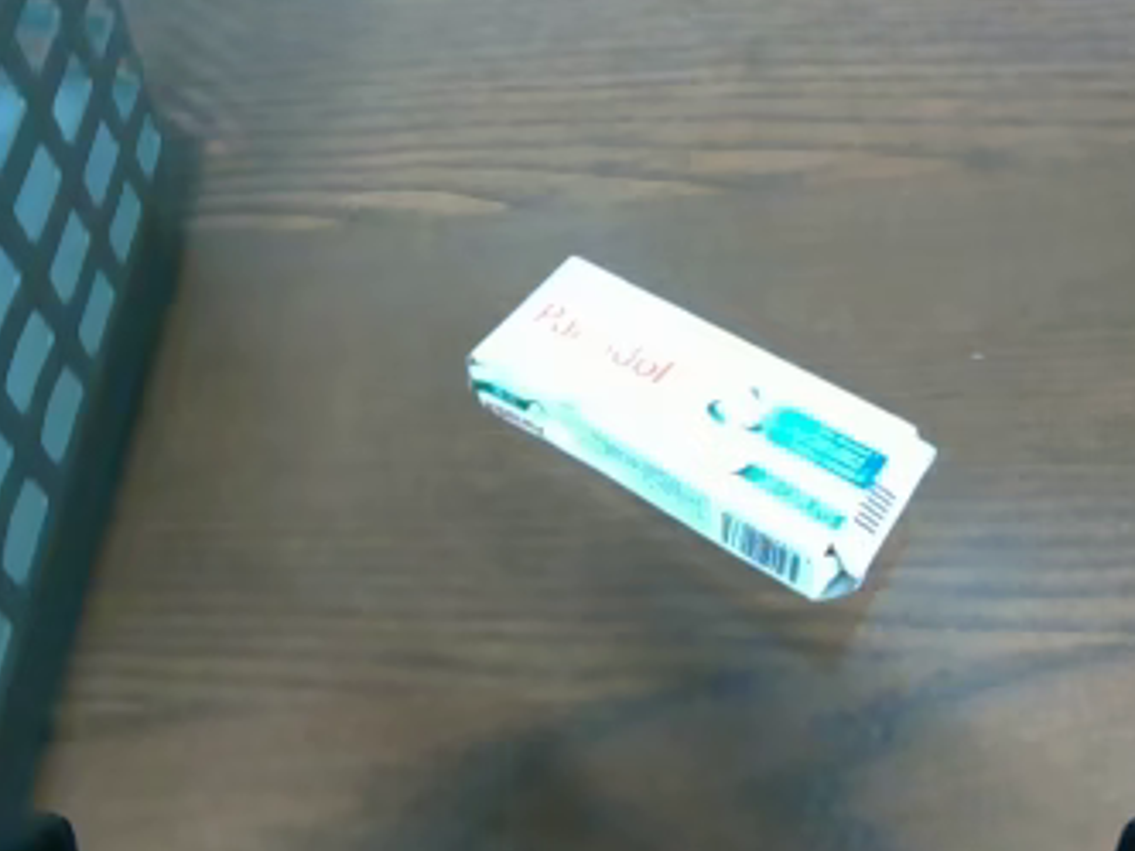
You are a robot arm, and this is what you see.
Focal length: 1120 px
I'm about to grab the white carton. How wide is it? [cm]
5.4
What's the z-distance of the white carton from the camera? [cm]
30.0
